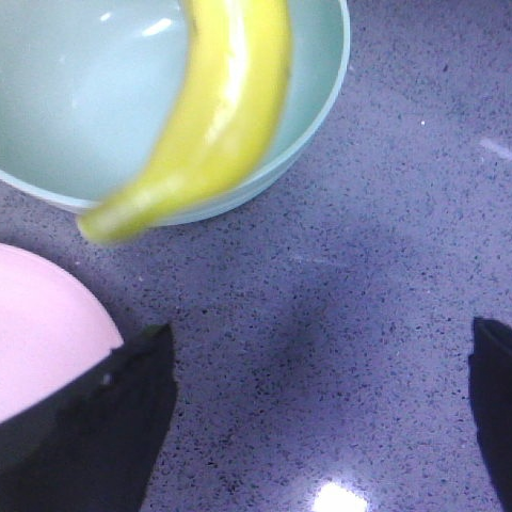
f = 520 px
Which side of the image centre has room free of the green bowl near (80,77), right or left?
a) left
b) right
b)
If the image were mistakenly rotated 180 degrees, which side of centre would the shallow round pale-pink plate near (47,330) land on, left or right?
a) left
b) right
b)
